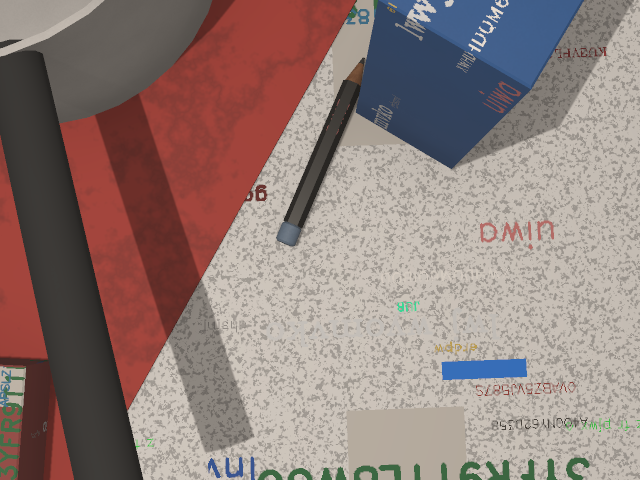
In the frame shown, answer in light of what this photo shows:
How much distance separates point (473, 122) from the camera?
1.080 ft

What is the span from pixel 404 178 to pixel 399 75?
0.334 feet

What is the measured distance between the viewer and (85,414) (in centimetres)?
27.2

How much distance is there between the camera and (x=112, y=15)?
324 mm

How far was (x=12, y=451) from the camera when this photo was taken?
1.217ft

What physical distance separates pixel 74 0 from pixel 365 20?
15.0 centimetres

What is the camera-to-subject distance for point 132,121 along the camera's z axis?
421 mm

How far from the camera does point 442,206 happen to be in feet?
1.380

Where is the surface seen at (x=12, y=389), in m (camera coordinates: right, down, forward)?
(-0.139, 0.068, 0.373)

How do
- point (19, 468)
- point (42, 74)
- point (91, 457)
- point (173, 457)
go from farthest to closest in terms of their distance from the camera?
point (173, 457), point (19, 468), point (42, 74), point (91, 457)

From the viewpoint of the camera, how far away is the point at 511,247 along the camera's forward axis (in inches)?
16.50

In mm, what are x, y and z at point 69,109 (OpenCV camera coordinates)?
(-121, -63, 399)

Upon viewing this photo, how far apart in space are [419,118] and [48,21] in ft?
0.653

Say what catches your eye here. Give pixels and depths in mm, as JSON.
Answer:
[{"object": "pencil", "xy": [321, 157], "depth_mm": 413}]

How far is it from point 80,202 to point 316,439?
169 millimetres

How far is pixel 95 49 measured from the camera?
1.119ft

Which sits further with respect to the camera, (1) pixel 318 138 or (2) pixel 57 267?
(1) pixel 318 138

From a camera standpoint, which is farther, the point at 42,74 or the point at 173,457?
the point at 173,457
